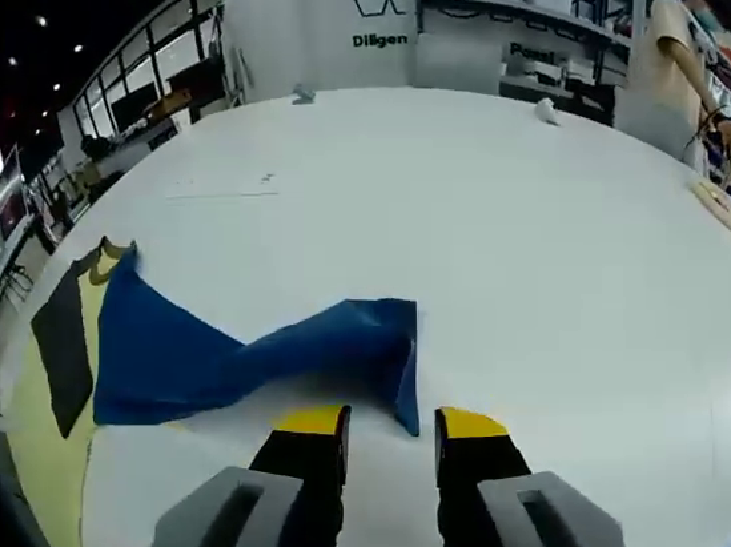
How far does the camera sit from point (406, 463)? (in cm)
11.7 cm
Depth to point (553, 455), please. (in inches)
4.0 in
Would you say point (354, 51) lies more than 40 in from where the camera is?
yes
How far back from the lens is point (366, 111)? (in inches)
19.9 in
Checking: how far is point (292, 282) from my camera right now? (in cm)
20.8 cm
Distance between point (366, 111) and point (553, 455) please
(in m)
0.599 m
